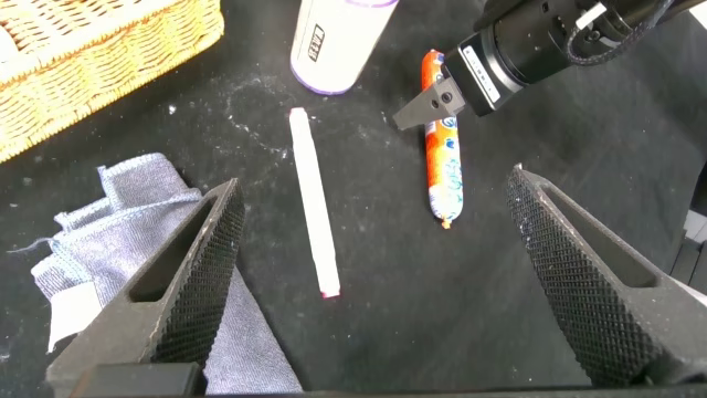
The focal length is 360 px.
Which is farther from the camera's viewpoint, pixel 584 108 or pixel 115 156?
pixel 584 108

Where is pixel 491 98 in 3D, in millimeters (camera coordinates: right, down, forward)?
(96, -66, 237)

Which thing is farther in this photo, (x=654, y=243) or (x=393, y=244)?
(x=654, y=243)

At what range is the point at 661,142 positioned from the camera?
17.36 inches

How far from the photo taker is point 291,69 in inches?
12.47

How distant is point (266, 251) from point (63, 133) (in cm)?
16.3

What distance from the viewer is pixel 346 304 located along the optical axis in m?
0.267

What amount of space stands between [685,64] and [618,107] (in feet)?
0.596

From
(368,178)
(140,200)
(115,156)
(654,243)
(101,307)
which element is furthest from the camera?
(654,243)

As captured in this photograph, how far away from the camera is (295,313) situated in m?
0.255

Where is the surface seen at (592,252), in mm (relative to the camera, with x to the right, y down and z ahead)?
(57, 13, 82)

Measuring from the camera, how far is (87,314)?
0.199 meters

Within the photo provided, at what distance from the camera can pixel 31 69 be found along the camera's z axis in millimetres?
191

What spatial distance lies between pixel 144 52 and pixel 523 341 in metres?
0.372

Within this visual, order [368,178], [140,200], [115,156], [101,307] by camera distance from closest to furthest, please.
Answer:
[101,307]
[140,200]
[115,156]
[368,178]

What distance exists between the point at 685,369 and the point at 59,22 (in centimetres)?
36.6

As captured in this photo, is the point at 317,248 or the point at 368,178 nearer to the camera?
the point at 317,248

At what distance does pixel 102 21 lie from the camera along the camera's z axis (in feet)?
0.681

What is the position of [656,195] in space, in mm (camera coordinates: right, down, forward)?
(360, -3, 410)

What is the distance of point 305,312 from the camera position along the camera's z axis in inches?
10.14

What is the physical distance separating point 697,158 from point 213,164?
22.83 inches

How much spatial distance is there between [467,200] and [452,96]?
11.5 cm

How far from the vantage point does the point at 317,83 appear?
306mm
